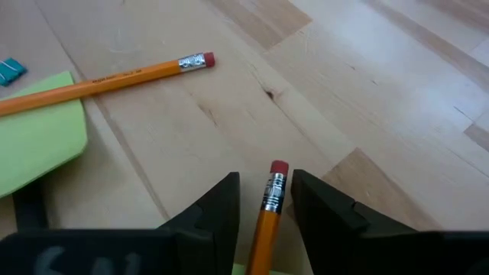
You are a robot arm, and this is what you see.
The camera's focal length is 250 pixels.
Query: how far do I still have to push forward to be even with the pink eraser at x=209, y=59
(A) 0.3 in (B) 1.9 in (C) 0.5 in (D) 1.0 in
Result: (B)
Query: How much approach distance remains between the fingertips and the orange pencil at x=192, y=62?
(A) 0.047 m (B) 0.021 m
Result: (A)
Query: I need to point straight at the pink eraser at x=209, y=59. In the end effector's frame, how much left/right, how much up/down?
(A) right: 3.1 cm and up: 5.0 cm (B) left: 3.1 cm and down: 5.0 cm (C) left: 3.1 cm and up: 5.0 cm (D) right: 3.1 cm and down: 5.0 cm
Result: (C)
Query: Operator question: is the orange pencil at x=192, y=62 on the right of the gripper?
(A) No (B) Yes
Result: (A)
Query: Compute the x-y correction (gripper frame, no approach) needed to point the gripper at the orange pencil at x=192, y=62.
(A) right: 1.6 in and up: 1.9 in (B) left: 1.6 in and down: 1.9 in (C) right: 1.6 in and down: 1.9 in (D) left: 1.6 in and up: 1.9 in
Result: (D)
